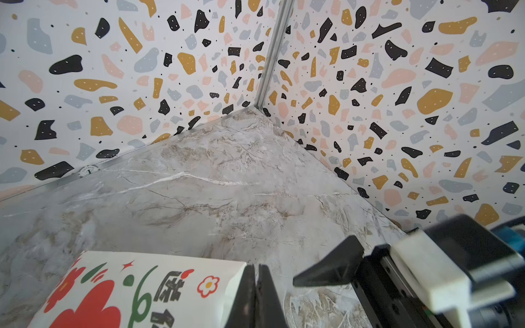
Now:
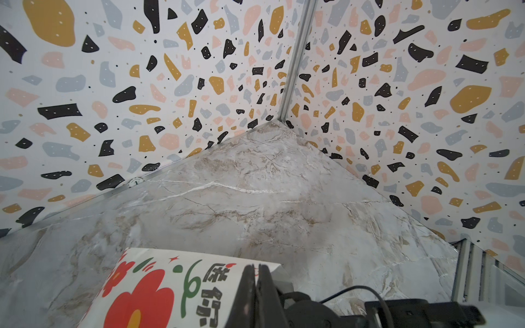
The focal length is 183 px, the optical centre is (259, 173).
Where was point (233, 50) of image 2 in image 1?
[206, 24]
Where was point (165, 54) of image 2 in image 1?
[120, 18]
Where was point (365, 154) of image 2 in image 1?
[338, 147]
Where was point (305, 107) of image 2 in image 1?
[283, 96]
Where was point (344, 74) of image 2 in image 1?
[323, 65]
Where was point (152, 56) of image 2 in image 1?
[102, 20]
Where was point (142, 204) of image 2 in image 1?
[97, 197]
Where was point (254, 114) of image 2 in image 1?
[229, 98]
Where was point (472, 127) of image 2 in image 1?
[433, 128]
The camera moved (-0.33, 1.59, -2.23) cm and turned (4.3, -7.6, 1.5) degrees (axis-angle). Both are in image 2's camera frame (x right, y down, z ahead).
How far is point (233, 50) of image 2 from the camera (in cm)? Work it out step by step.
Same point in image 1: (206, 24)
Lens distortion: small, but non-square pixels can throw off triangulation
Depth ~ 50.8 cm
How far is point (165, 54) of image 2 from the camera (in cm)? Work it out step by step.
Same point in image 1: (120, 18)
Lens distortion: small, but non-square pixels can throw off triangulation
Depth ~ 40.1 cm
